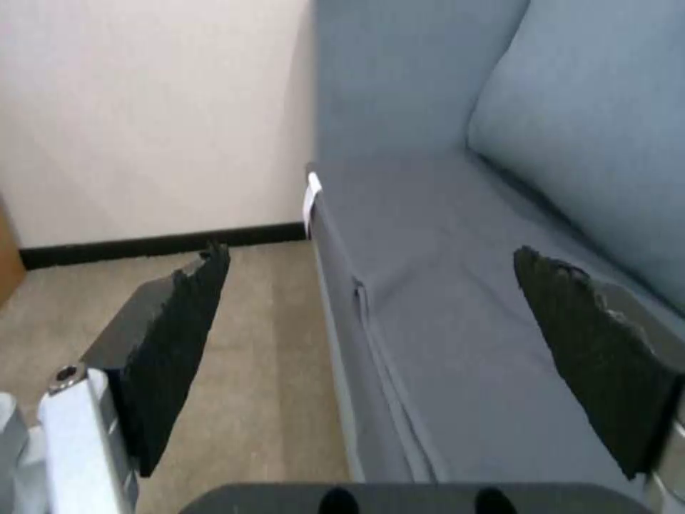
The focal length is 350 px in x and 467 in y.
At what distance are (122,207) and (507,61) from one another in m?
1.043

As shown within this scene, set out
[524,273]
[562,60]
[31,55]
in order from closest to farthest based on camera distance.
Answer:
[524,273]
[562,60]
[31,55]

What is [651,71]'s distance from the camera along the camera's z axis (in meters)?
0.495

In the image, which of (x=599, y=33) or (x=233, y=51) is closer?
(x=599, y=33)

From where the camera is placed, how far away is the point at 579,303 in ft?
0.303

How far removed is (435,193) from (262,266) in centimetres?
57.7

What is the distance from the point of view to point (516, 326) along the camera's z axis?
41.7cm

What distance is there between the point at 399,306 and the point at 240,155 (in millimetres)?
732

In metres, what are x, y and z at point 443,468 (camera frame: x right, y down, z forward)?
(0.083, 0.131, 0.291)

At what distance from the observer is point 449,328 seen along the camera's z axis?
0.411m

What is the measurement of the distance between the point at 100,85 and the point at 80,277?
403mm

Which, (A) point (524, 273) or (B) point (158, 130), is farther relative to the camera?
(B) point (158, 130)

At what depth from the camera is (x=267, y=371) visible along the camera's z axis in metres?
0.787

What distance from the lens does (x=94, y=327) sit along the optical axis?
2.794 ft

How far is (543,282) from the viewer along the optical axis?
107 mm

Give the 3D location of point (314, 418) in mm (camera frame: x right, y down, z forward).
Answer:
(-60, 244, 711)

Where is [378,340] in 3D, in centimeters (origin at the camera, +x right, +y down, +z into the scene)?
(3.9, 6.9, 39.1)

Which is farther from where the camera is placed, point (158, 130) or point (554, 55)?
point (158, 130)

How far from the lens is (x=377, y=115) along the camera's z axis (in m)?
0.853

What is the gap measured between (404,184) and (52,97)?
0.868m

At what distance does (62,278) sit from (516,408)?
3.768 ft

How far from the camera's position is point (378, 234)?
0.552 meters

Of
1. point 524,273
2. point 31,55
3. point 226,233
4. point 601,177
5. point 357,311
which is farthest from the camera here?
point 226,233
